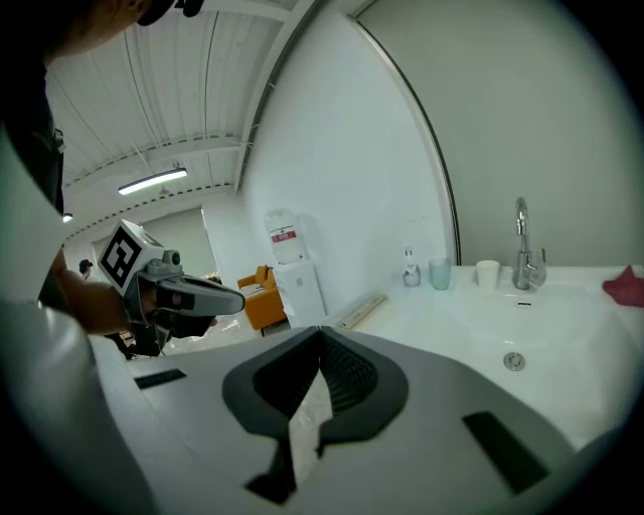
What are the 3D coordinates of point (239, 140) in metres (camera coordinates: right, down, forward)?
(-1.335, -1.842, 1.925)

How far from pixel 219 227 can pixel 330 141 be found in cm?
365.7

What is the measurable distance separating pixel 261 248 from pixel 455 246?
3.013m

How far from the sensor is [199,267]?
3188 millimetres

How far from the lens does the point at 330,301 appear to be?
1267 millimetres

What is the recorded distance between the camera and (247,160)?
2.474 m

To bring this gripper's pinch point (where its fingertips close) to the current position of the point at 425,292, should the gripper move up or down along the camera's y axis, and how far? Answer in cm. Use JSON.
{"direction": "down", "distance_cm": 8.1}

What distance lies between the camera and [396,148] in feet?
1.678

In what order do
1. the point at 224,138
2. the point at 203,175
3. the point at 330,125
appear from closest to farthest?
the point at 330,125 → the point at 224,138 → the point at 203,175

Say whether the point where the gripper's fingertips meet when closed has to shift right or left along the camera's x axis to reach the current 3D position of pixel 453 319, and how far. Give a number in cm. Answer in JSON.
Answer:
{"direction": "right", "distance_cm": 38.3}

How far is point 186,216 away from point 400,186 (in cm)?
454.9

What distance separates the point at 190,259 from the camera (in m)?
3.077

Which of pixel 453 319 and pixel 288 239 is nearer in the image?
pixel 453 319

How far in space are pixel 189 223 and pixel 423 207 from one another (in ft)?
14.955

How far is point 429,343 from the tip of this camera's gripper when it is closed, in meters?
0.382

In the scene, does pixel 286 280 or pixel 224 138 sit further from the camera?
pixel 224 138

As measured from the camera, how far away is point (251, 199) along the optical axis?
2.738 metres

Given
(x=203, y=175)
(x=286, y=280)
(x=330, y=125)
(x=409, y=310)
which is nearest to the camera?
(x=409, y=310)

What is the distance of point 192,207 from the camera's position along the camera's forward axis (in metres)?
3.019

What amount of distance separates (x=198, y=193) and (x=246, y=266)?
7.305ft

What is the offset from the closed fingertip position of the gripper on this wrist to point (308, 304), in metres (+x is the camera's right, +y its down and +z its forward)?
(-0.117, 0.373, 1.151)

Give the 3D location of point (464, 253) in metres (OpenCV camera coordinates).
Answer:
(0.625, -0.002, 0.528)

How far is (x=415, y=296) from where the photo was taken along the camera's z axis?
1.547 ft

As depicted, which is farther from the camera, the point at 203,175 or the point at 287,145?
the point at 203,175

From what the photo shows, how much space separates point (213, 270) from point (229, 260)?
1.757ft

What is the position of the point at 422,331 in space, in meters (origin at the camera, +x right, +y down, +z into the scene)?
(0.265, 0.206, 0.338)

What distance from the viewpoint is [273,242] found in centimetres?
122.9
